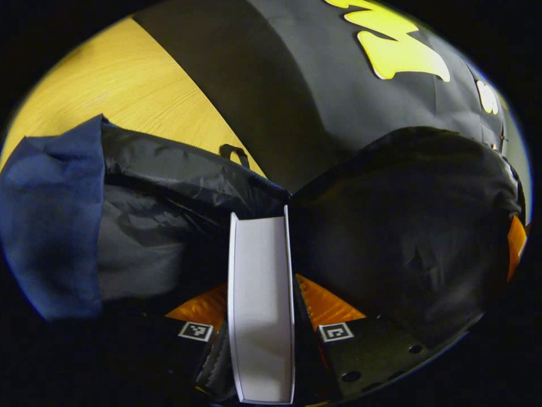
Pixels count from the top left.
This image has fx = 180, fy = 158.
> Need depth of the surface at <378, 137> from the camera. I need it in inches.
13.1
> Of the two, the surface at <223, 77> and the surface at <289, 154>, which is closest to the camera?
surface at <223, 77>
> how far away is the surface at <247, 267> from the camera in this shot
I need it in inches.
4.3
> The surface at <338, 145> and the surface at <224, 332>: which of them is farther from the lens?
surface at <338, 145>
